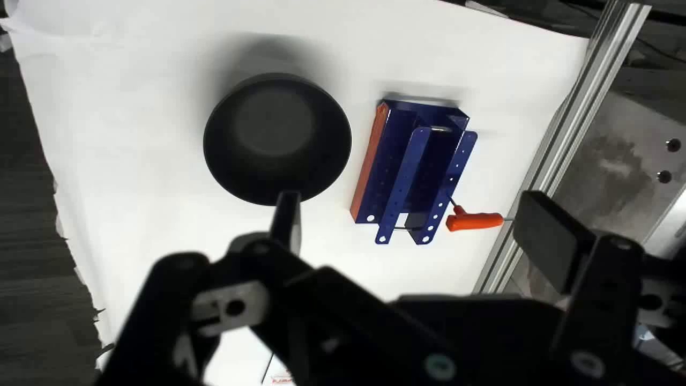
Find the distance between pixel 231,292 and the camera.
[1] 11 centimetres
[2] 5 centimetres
[1] 11 centimetres
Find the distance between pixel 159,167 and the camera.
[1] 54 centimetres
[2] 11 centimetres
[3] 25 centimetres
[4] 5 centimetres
[1] 54 centimetres
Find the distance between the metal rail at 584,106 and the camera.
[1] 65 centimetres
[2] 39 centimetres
[1] 65 centimetres
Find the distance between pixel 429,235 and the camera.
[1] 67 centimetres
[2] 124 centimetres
[1] 67 centimetres
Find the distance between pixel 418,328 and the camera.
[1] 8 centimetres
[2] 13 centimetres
[1] 8 centimetres
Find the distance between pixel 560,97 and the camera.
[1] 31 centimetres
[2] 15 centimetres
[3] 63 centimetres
[3] 63 centimetres
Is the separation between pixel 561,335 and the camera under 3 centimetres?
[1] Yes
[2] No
[2] No
